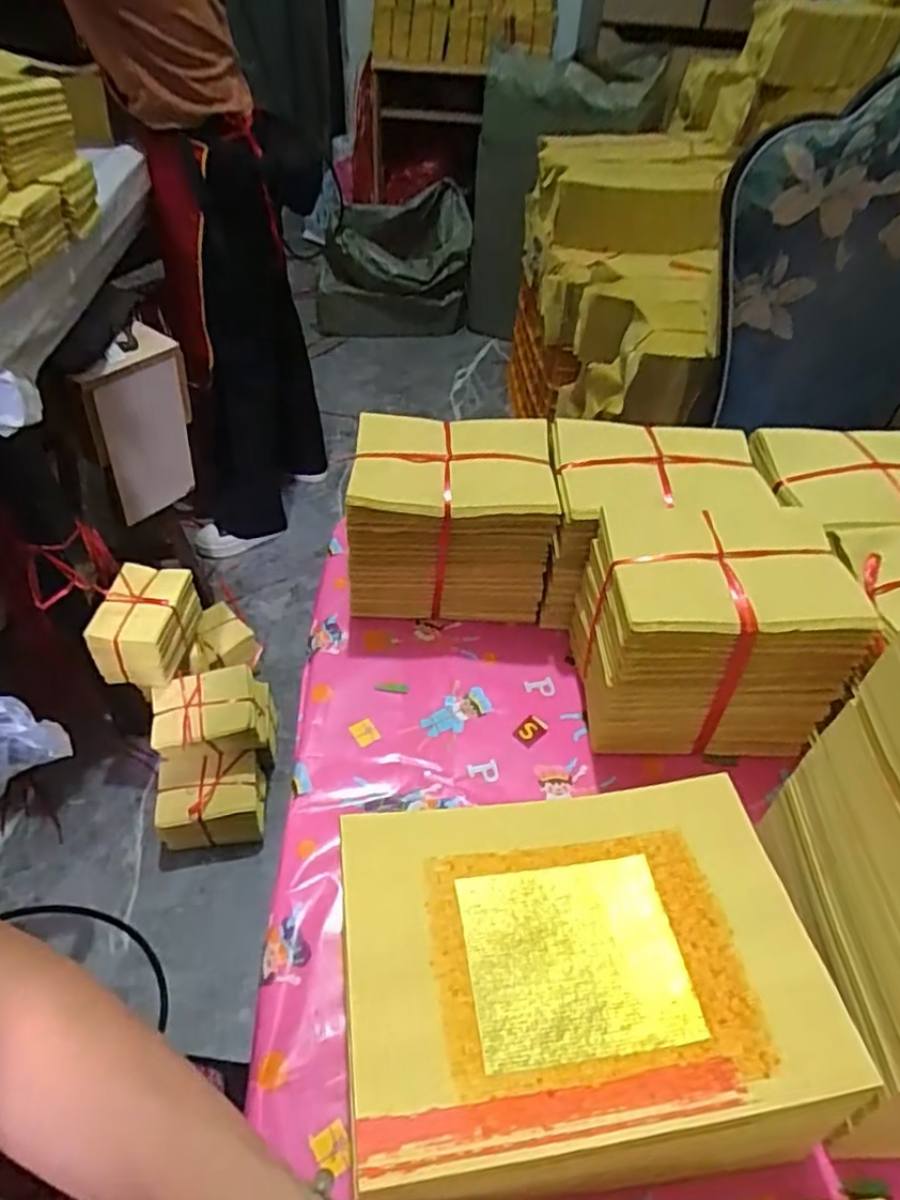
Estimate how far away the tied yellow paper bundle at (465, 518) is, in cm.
59.7
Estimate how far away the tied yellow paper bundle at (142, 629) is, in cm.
119.1
